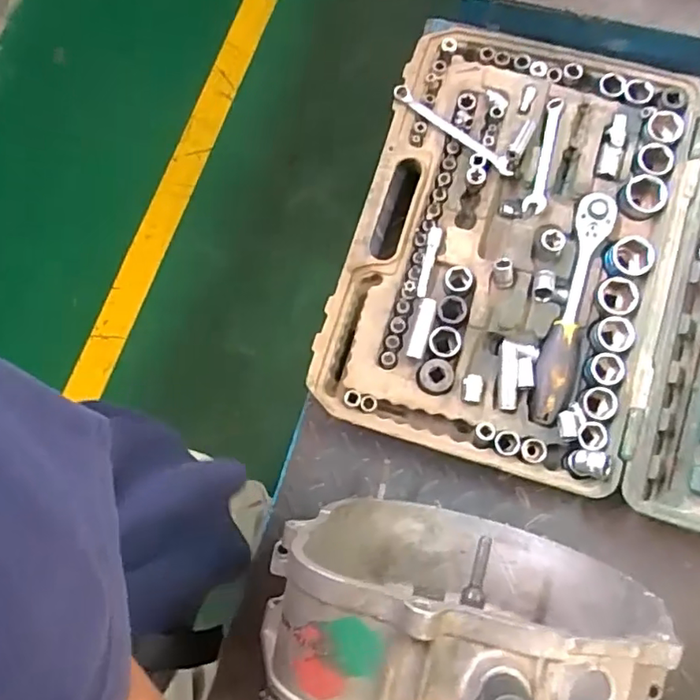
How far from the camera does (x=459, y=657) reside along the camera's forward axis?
0.330 meters

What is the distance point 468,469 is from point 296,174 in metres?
1.085

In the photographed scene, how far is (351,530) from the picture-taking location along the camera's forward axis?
20.76 inches

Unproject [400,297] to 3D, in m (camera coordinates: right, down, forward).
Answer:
(0.053, -0.056, 0.606)

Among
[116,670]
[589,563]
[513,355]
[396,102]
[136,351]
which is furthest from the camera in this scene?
[136,351]

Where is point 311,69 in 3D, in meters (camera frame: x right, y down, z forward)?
(-0.099, -0.729, 1.482)

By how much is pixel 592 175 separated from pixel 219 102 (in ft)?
3.704

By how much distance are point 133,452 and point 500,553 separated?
1.193 ft

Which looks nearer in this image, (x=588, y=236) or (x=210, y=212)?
(x=588, y=236)

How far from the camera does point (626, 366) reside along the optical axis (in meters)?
0.578

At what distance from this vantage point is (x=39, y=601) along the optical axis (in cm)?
19.6

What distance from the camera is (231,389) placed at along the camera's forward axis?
1.247 metres

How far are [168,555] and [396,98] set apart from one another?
1.718ft

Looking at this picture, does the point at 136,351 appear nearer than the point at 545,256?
No

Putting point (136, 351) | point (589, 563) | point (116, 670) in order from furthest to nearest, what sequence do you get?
point (136, 351), point (589, 563), point (116, 670)

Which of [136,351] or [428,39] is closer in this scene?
[428,39]

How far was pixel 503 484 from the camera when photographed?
0.599 metres

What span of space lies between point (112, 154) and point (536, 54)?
160.1cm

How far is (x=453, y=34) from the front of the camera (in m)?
0.662

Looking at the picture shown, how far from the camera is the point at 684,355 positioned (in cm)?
59.2

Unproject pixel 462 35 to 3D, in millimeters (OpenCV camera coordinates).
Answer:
(131, -367, 663)

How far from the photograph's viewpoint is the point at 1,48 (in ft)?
5.802

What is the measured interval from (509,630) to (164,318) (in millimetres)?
1264
